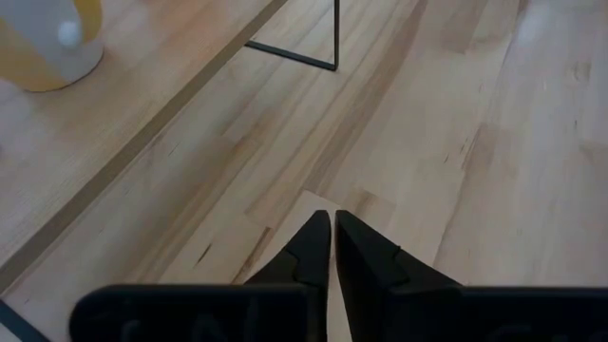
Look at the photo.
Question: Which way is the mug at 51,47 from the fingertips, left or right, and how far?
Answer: left by 151 mm

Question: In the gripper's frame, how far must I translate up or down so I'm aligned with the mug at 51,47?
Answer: up by 64 mm

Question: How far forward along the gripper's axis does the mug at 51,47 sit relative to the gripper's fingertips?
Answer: 85 mm

